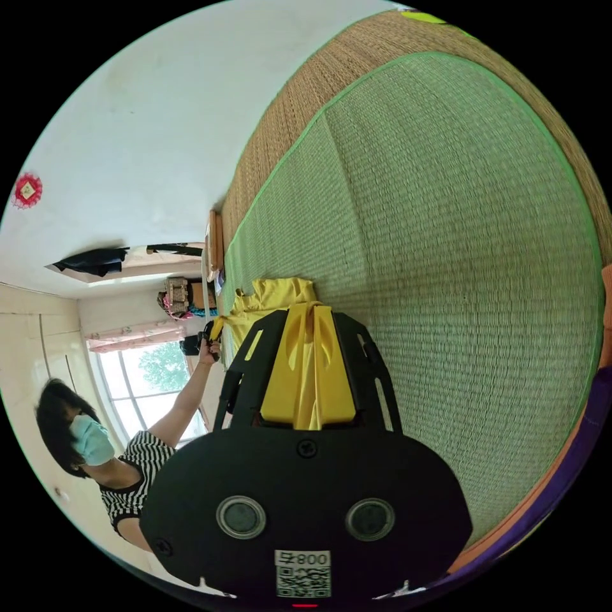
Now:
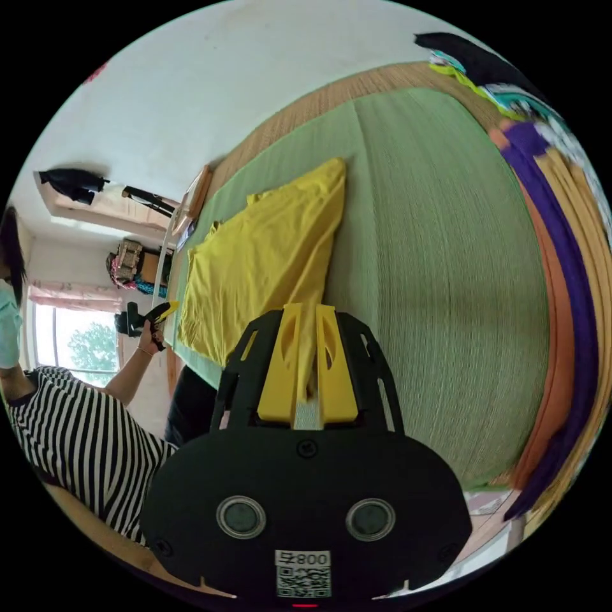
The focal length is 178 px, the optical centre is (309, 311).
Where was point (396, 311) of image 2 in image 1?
hidden
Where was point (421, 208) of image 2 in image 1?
[430, 376]
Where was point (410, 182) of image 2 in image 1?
[422, 327]
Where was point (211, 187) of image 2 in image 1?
[224, 234]
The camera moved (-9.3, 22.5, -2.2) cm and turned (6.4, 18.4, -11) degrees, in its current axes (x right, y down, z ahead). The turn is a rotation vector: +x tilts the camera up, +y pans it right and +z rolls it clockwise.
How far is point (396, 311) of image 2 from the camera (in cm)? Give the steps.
Same point in image 1: hidden, so can't triangulate
Estimated depth ≈ 20.1 cm
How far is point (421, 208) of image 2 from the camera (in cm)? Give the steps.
Same point in image 1: (430, 376)
Lens distortion: too large to triangulate
Estimated depth ≈ 18.0 cm
